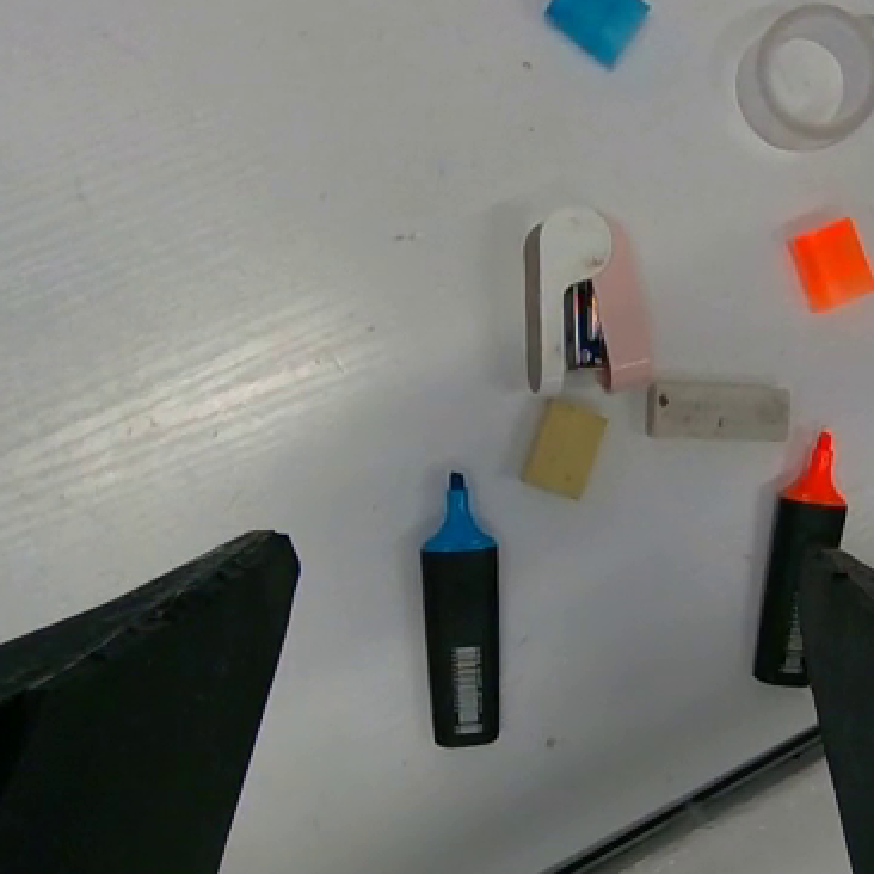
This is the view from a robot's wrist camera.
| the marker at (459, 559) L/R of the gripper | left |
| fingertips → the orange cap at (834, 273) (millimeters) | 253 |
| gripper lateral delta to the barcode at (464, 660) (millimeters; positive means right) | -35 |
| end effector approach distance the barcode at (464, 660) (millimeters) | 74 |
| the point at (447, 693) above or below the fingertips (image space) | below |
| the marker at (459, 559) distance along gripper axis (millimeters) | 99 |
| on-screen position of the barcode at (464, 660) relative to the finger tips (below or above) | below |
